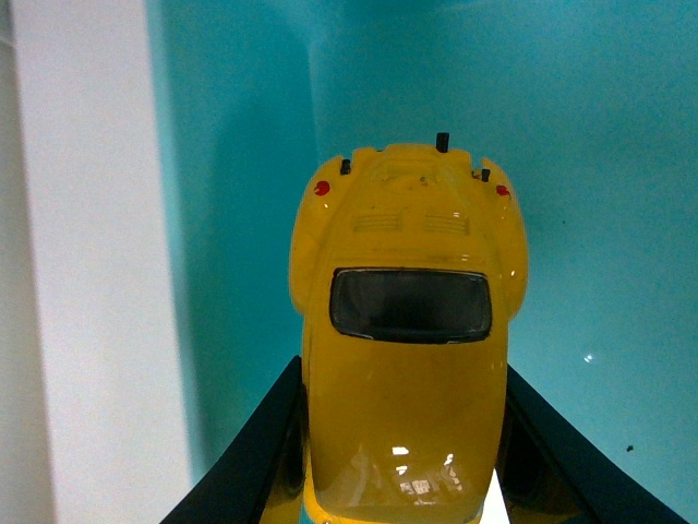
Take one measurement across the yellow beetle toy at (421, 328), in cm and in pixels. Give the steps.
Real size ≈ 3.5 cm
Endpoints: (304, 328), (507, 328)
Size in pixels = 507 - 304 = 203 px
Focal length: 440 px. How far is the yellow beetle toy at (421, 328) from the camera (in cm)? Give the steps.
Depth = focal length · real size / size in pixels = 440 · 3.5 / 203 = 7.6 cm
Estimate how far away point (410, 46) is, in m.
0.185
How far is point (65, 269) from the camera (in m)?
0.251
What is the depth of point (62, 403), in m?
0.255
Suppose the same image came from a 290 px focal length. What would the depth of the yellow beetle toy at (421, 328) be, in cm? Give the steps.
Depth = focal length · real size / size in pixels = 290 · 3.5 / 203 = 5.0 cm
